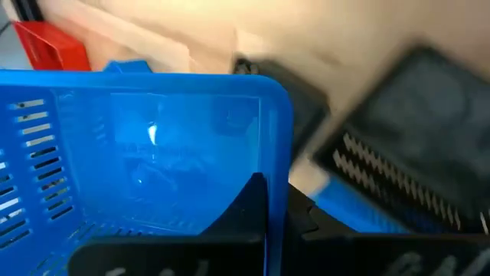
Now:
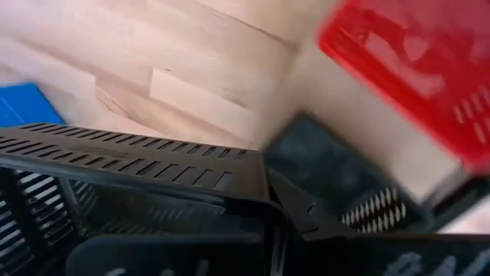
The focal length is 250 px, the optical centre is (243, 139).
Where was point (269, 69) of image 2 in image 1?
[372, 10]
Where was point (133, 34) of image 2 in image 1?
out of view
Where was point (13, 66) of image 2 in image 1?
[132, 47]
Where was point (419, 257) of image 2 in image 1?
on the gripper
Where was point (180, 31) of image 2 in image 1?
out of view
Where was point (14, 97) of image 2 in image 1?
[129, 71]
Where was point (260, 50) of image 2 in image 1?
out of view
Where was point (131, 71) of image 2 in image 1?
[218, 38]
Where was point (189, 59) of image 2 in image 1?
[274, 14]
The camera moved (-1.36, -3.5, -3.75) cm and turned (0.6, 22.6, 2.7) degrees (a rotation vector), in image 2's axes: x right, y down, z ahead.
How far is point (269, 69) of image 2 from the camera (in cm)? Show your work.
In image 1: (372, 10)
Lens distortion: small
With the camera's turn undone = (372, 10) rotated by (-0.6, -22.6, -2.7) degrees = (258, 23)
Shift in y = 23 - 69 = -46 px
Pixels from centre = 23 - 139 = -116 px
Depth = (focal length * move down - pixels from centre * move ahead) / shift = (250 * (-3.5) - (-116) * (-3.75)) / (-46) = (-875 - 435) / (-46) = -1310 / (-46) = 28.5 cm
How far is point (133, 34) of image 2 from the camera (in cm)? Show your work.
In image 1: out of view, so can't triangulate
Estimated depth ≈ 29.4 cm
